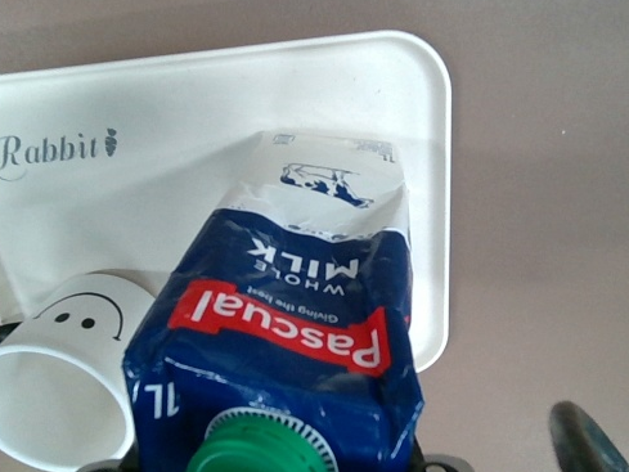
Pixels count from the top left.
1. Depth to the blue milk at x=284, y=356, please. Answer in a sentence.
The z-distance from the camera to the blue milk at x=284, y=356 is 0.118 m.
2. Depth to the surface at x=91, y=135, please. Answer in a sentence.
The z-distance from the camera to the surface at x=91, y=135 is 0.291 m.
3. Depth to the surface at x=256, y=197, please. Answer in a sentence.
The z-distance from the camera to the surface at x=256, y=197 is 0.192 m.
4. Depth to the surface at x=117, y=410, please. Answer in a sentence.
The z-distance from the camera to the surface at x=117, y=410 is 0.293 m.
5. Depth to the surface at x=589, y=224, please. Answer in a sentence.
The z-distance from the camera to the surface at x=589, y=224 is 0.294 m.
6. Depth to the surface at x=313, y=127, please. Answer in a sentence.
The z-distance from the camera to the surface at x=313, y=127 is 0.278 m.
